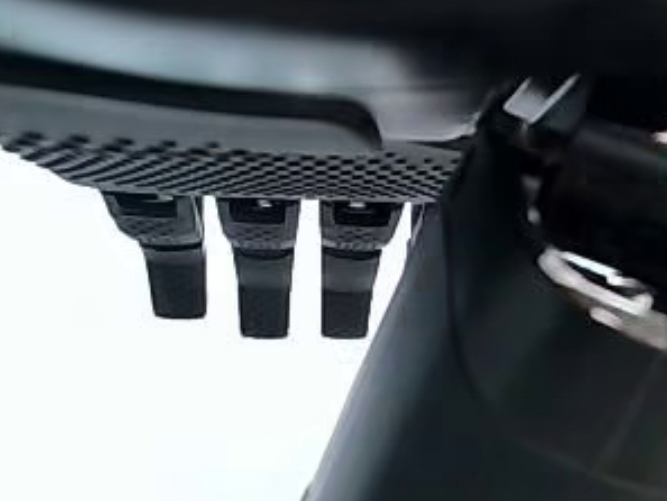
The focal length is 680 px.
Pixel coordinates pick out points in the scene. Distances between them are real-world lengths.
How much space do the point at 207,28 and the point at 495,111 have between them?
26mm

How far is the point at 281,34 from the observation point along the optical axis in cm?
5.5

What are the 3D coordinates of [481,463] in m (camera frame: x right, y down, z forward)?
(0.014, 0.020, 0.063)

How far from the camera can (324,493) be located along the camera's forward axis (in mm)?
76

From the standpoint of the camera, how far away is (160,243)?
14.9 centimetres

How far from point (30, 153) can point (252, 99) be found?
32 millimetres

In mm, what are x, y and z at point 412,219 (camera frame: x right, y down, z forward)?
(19, -7, 169)

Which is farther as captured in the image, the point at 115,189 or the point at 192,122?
the point at 115,189

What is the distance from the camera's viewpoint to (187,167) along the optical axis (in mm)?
83

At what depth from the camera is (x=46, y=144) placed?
2.95 inches

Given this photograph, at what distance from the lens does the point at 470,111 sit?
0.062m

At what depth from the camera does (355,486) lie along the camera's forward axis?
0.070 metres

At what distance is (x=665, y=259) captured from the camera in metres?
0.065

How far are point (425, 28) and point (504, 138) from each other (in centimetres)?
1.4

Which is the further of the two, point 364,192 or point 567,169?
point 364,192

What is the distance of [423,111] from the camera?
0.204 ft

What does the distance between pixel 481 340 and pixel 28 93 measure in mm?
45

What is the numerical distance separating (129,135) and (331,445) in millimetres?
40

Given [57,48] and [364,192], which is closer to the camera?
[57,48]

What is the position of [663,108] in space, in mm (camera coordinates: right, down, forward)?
(30, -12, 63)

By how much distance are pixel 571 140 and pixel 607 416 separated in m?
0.024
